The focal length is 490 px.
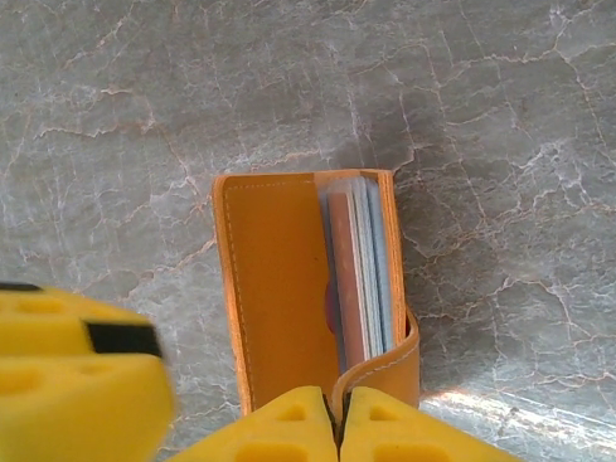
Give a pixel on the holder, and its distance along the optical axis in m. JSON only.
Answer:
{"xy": [276, 296], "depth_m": 0.149}

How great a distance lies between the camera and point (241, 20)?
0.216 m

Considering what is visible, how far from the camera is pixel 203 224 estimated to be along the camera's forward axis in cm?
24.6

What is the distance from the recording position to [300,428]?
0.243 ft

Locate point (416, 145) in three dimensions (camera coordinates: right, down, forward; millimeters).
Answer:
(41, -32, 183)

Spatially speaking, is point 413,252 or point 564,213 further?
point 413,252

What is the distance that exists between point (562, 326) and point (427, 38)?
0.370 ft

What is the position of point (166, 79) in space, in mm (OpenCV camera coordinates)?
(-69, -74, 245)

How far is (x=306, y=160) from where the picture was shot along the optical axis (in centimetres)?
20.9

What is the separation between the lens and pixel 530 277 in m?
0.167

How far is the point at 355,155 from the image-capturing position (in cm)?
19.7

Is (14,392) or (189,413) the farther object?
(189,413)

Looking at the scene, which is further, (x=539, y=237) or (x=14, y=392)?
(x=539, y=237)

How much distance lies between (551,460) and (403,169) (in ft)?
0.394

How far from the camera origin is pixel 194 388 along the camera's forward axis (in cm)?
26.9

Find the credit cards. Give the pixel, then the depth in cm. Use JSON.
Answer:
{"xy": [362, 263], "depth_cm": 13.4}

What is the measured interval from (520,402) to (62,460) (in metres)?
0.153

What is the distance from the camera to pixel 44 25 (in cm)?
28.8

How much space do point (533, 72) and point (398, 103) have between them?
0.159ft
